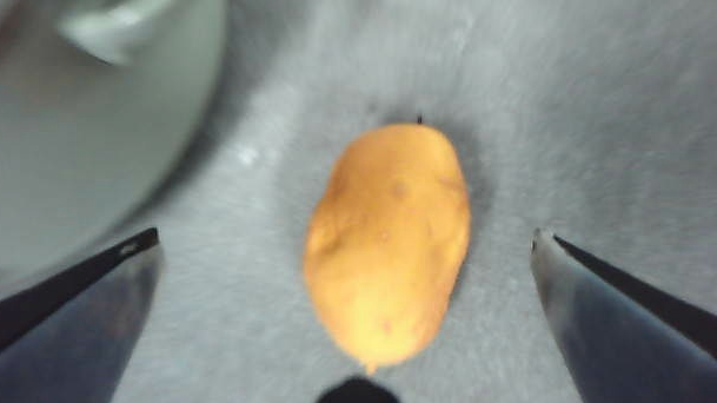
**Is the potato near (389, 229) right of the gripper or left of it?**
right

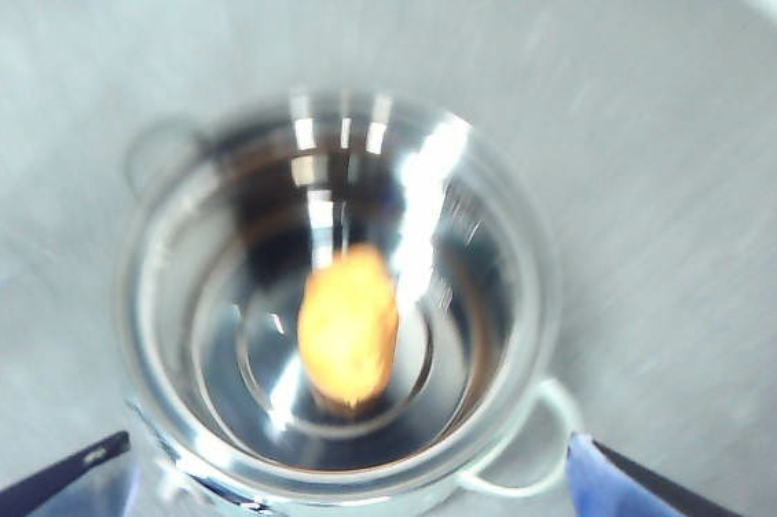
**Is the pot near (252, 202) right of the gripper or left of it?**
left

